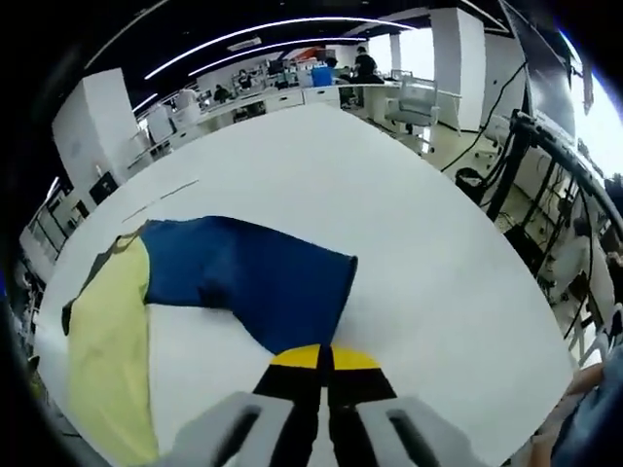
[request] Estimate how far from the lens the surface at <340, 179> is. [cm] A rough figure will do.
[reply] 29
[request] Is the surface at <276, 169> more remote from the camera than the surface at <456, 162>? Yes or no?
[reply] No
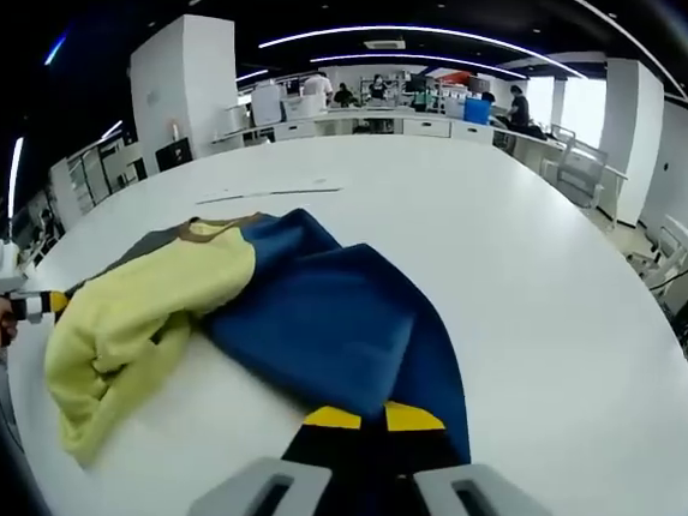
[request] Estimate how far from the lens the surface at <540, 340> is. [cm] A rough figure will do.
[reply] 13
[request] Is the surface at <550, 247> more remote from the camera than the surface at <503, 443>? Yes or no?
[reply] Yes
